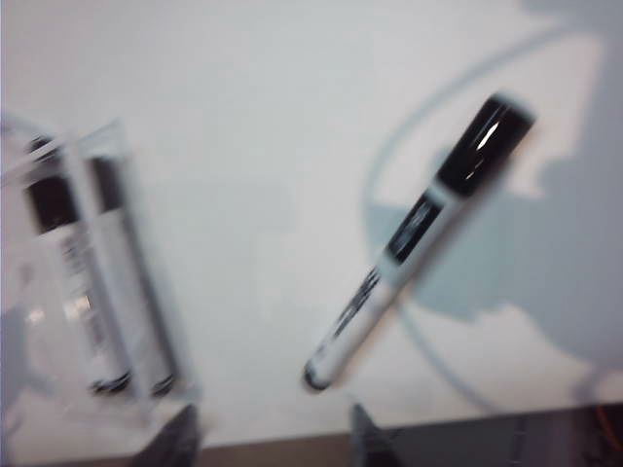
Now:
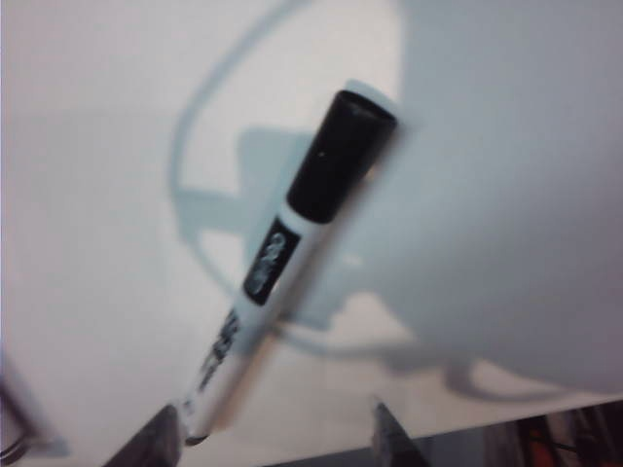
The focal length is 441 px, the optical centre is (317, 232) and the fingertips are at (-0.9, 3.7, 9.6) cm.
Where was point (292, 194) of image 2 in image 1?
[442, 169]
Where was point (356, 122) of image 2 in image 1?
[504, 116]
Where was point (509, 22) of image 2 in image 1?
out of view
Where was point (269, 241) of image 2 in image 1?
[416, 210]
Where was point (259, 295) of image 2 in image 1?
[400, 254]
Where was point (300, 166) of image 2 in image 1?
[453, 149]
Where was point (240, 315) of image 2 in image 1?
[382, 270]
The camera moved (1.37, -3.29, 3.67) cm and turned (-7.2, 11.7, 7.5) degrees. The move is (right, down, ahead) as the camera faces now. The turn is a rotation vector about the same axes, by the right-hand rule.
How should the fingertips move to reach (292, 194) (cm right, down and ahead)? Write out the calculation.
Same point in image 1: (442, 169)
Lens distortion: small
Corrected for the turn = (442, 169) rotated by (7.2, -11.7, -7.5) degrees = (338, 104)
Parallax in y = 104 − 194 = -90 px
Pixels from centre = 104 − 232 = -128 px
Depth = (focal length × move down − pixels from centre × move ahead) / parallax = (441 × (-3.29) − (-128) × 3.67) / (-90) = (-1450.89 − (-469.76)) / (-90) = -981.13 / (-90) = 10.9 cm
Right of the camera = (x − centre x) × depth / focal length = (292 − 317) × 10.9 / 441 = -0.6 cm
Down from the camera = (y − centre y) × depth / focal length = (194 − 232) × 10.9 / 441 = -0.9 cm
From the fingertips = (right, down, depth) − fingertips = (-0.6, -0.9, 10.9) − (-0.9, 3.7, 9.6) = (0.3, -4.6, 1.3) cm
If I closed now, would that point be between the fingertips? no
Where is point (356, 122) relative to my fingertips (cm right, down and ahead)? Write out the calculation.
Same point in image 1: (504, 116)
Lens distortion: small
Corrected for the turn = (504, 116) rotated by (7.2, -11.7, -7.5) degrees = (391, 46)
Parallax in y = 46 − 122 = -76 px
Pixels from centre = 46 − 232 = -186 px
Depth = (focal length × move down − pixels from centre × move ahead) / parallax = (441 × (-3.29) − (-186) × 3.67) / (-76) = (-1450.89 − (-682.62)) / (-76) = -768.27 / (-76) = 10.1 cm
Right of the camera = (x − centre x) × depth / focal length = (356 − 317) × 10.1 / 441 = 0.9 cm
Down from the camera = (y − centre y) × depth / focal length = (122 − 232) × 10.1 / 441 = -2.5 cm
From the fingertips = (right, down, depth) − fingertips = (0.9, -2.5, 10.1) − (-0.9, 3.7, 9.6) = (1.8, -6.2, 0.5) cm
If I closed now, would that point be between the fingertips? no
